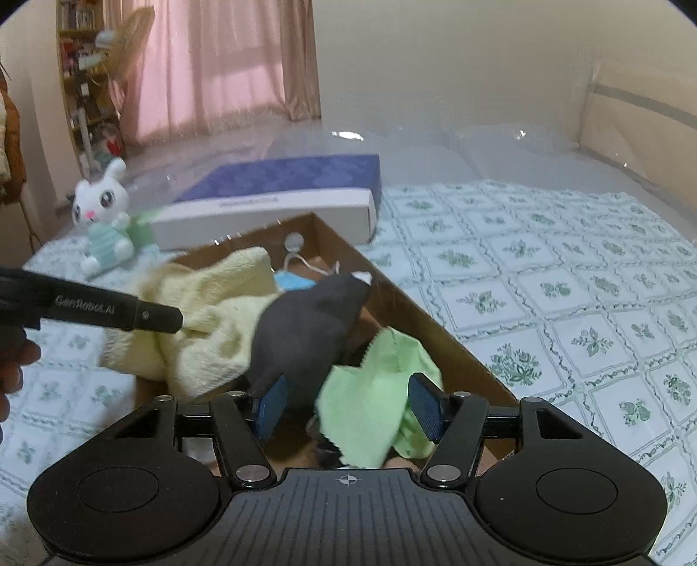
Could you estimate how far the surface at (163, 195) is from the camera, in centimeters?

74.1 cm.

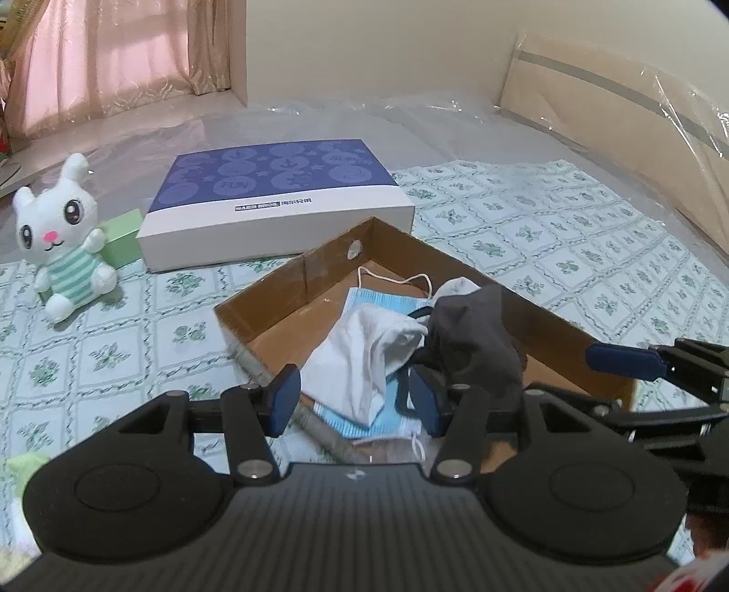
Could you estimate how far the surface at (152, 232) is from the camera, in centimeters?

35.9 cm.

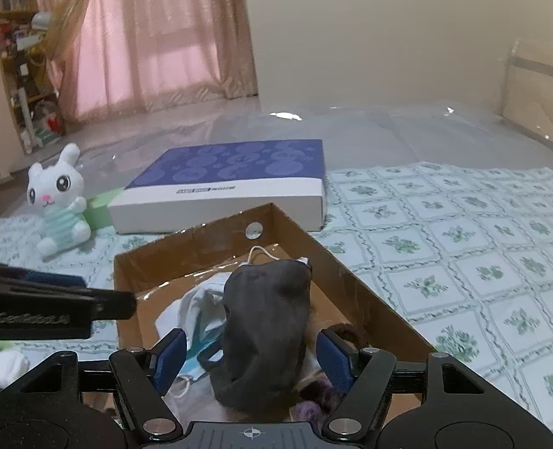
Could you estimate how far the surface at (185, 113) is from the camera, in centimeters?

156.2 cm.

